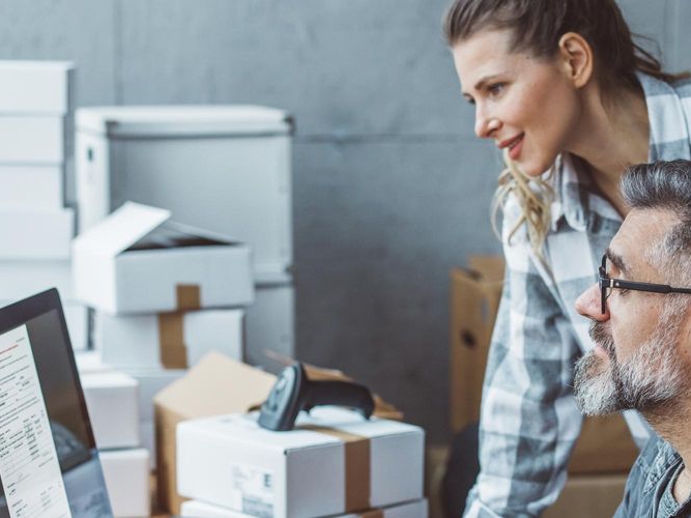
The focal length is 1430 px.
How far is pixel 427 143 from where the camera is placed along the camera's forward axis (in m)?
3.60

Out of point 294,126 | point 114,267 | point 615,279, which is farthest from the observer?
point 294,126

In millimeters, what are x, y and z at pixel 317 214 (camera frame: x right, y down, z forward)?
(-69, -110, 3569)

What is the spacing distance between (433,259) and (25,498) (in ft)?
7.12

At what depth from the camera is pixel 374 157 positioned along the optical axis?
357 centimetres

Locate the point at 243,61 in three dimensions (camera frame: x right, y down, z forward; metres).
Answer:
(-0.25, -0.48, 3.47)

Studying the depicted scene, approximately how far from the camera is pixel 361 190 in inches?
141

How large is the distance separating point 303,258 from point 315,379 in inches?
60.1

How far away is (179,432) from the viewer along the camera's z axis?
208cm

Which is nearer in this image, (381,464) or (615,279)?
(615,279)

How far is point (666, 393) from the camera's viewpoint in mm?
1434

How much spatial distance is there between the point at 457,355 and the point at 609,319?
6.72ft

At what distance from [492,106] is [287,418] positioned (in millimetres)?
545

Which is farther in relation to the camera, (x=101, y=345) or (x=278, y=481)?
(x=101, y=345)

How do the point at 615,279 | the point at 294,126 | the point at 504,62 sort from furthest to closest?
the point at 294,126 > the point at 504,62 > the point at 615,279

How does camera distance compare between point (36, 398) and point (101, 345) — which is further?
point (101, 345)

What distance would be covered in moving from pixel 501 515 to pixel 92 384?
0.70 metres

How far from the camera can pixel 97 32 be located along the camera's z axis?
3.37 meters

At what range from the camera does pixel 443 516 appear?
2.92 meters

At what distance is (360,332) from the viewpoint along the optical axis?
368 centimetres

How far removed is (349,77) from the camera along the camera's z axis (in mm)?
3524

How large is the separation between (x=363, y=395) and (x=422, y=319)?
1.57 m

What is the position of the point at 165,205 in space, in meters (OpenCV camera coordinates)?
(-0.36, -0.11, 2.91)
